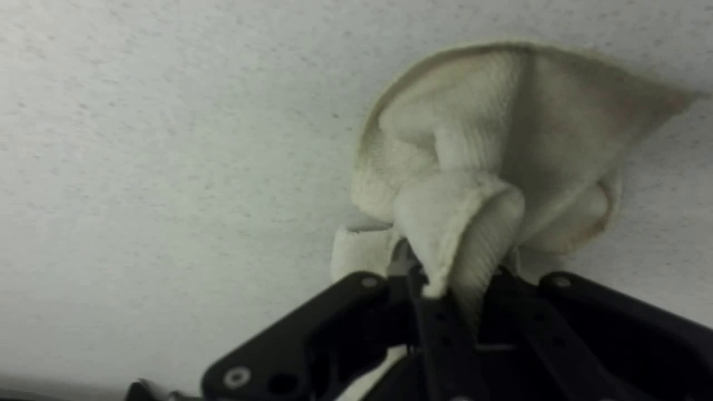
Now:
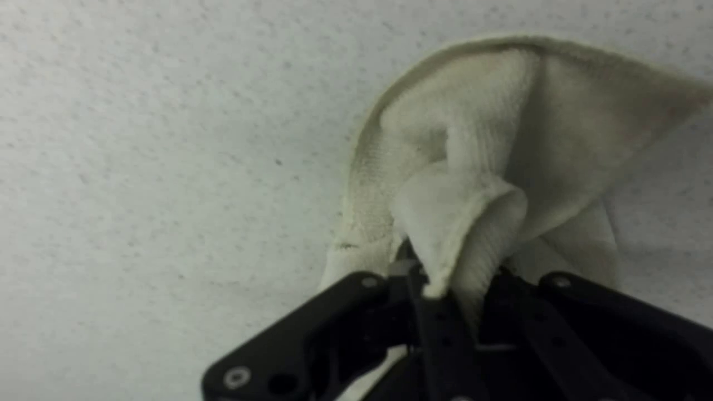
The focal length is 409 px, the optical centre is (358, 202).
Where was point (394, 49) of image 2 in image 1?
[438, 19]
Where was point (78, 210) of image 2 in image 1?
[165, 159]
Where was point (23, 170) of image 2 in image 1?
[122, 125]
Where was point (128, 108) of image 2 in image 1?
[215, 72]
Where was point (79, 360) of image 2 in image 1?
[156, 290]
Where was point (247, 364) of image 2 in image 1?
on the gripper
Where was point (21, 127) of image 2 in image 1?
[124, 88]
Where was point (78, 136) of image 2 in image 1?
[171, 96]
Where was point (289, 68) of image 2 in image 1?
[351, 36]
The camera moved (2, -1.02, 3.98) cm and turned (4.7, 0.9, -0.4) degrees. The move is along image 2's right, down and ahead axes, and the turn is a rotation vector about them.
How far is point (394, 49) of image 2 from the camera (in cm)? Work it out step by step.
In image 1: (438, 19)
Lens distortion: small
Corrected for the turn = (438, 19) rotated by (-4.7, -0.9, 0.4) degrees = (430, 59)
Parallax in x = 430 - 394 = 36 px
Pixels from centre = 430 - 358 = 72 px
Depth = (focal length × move right - pixels from centre × move ahead) / parallax = (409 × 2 - 72 × 3.98) / 36 = (818 - 286.56) / 36 = 531.44 / 36 = 14.8 cm
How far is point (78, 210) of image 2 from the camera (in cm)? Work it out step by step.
In image 1: (165, 159)
Lens distortion: small
Corrected for the turn = (165, 159) rotated by (-4.7, -0.9, 0.4) degrees = (158, 191)
Parallax in x = 158 - 78 = 80 px
Pixels from centre = 158 - 358 = -200 px
Depth = (focal length × move right - pixels from centre × move ahead) / parallax = (409 × 2 - (-200) × 3.98) / 80 = (818 - (-796)) / 80 = 1614 / 80 = 20.2 cm
